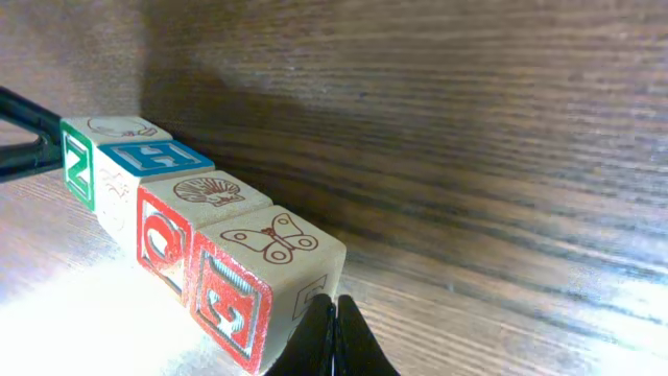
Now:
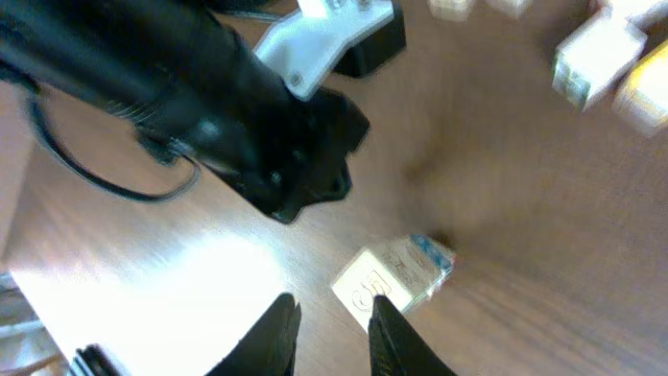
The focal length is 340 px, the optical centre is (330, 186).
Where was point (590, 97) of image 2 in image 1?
out of view
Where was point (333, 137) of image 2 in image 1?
moved
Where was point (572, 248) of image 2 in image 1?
[284, 36]
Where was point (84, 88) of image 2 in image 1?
moved
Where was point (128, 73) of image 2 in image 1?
moved
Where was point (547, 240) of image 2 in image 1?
[250, 44]
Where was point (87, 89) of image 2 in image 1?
moved
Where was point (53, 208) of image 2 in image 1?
out of view
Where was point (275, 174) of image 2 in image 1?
out of view
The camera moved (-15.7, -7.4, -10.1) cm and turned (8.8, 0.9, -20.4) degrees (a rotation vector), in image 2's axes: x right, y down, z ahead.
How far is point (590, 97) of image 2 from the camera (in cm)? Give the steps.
In image 1: out of view, so can't triangulate
Depth: about 21.4 cm
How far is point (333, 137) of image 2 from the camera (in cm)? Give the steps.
In image 1: it moved, so can't triangulate
Depth: about 15.4 cm
